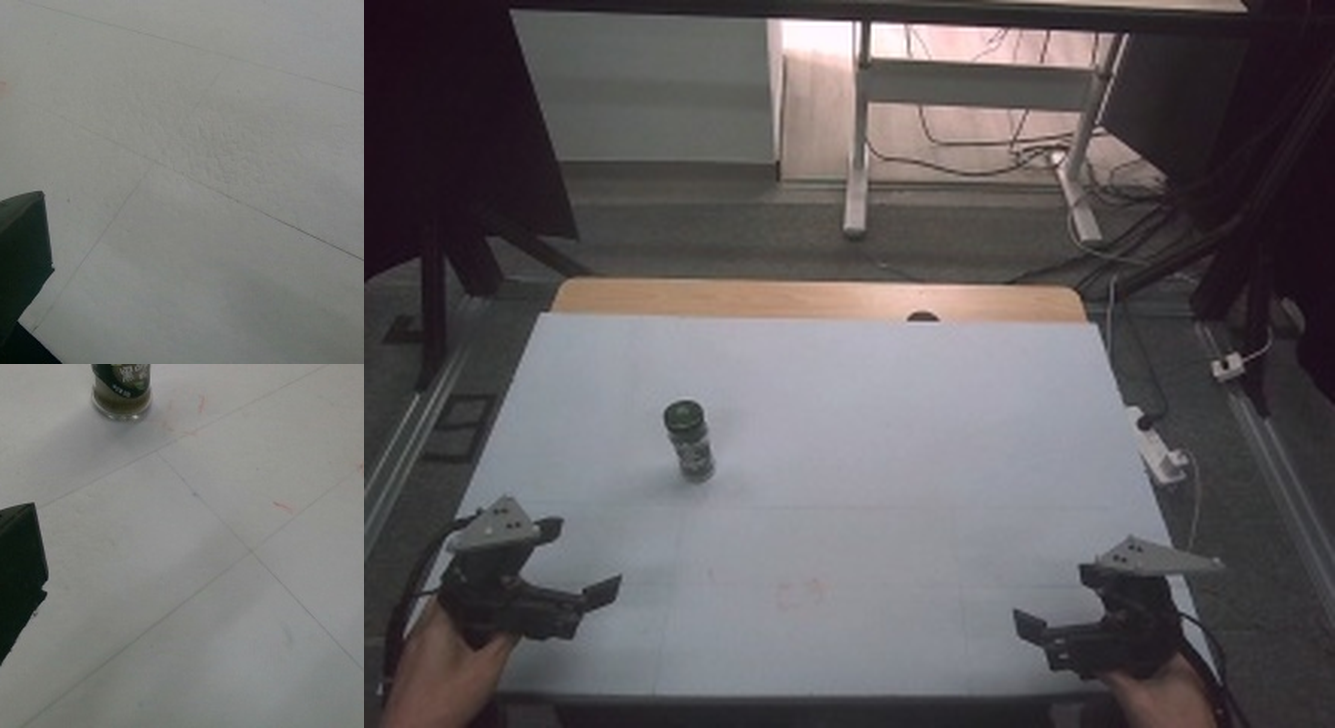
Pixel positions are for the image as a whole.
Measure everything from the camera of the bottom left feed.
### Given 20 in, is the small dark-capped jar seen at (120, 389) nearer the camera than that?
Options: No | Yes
Yes

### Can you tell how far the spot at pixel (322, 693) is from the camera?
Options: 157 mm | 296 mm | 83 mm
157 mm

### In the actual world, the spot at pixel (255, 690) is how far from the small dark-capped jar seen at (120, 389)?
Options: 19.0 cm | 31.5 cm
19.0 cm

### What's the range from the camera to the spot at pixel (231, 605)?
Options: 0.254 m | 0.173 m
0.173 m

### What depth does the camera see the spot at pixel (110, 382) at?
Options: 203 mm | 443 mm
203 mm

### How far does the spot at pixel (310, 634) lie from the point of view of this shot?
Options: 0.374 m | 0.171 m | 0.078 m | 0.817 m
0.171 m

